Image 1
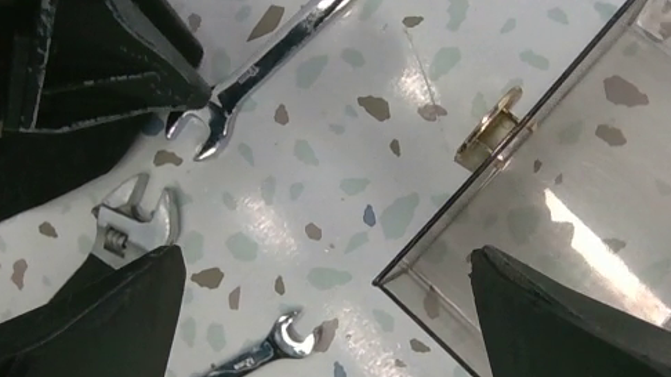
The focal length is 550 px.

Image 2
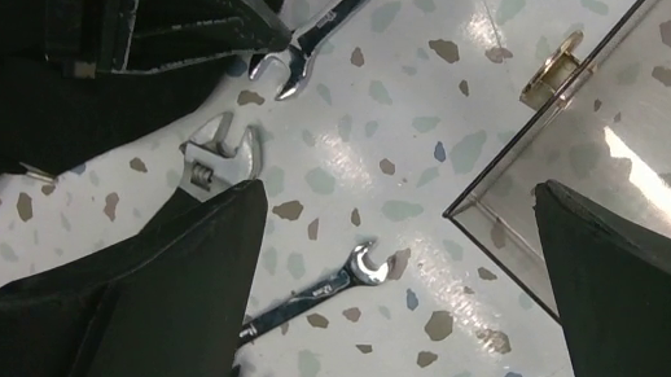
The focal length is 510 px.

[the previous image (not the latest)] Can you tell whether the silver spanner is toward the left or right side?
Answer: left
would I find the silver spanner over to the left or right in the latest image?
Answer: left
